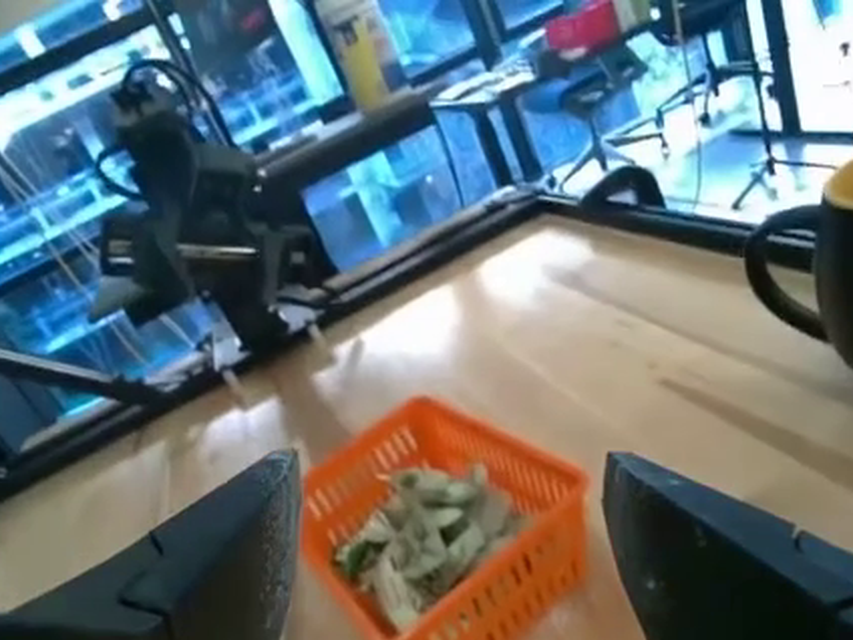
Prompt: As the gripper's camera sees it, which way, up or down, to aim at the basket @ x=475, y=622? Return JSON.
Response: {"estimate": "down"}

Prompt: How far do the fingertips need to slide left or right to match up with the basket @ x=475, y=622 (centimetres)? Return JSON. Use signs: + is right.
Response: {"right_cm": 2.2}

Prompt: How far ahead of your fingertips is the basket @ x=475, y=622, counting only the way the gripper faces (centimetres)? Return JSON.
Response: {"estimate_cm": 11.6}

